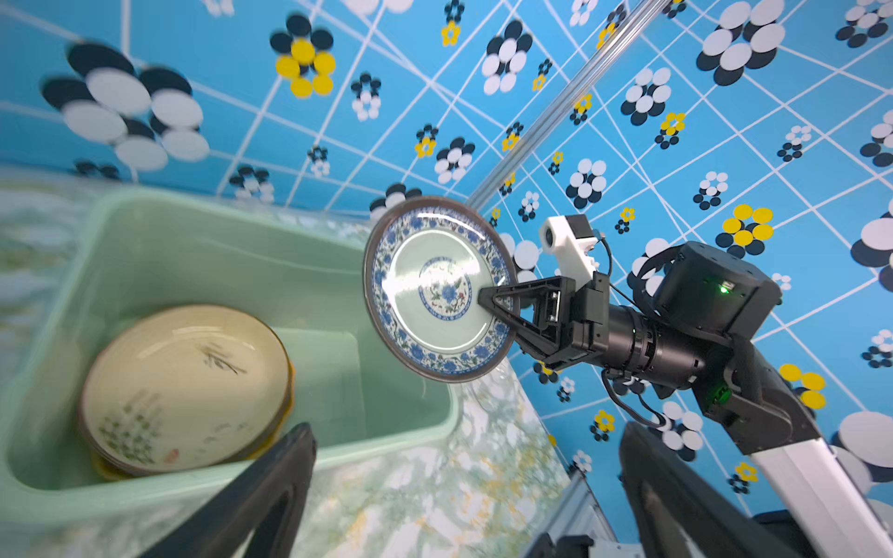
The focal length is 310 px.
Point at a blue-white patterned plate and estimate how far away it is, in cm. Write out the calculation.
Position in the image: (435, 252)
Opposite edges: (437, 379), (441, 198)
Span in the image = sqrt((441 - 437)**2 + (379 - 198)**2) = 181 px
True span ~ 14.6 cm
Distance = focal length * true span / span in the image = 310 * 14.6 / 181 = 25.0 cm
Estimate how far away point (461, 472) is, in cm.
57.8
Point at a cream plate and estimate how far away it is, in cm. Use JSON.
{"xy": [187, 386], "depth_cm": 36.0}
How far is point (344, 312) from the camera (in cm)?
53.7
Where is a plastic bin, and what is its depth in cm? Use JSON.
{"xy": [169, 249], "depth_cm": 34.3}
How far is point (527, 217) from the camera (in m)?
0.900
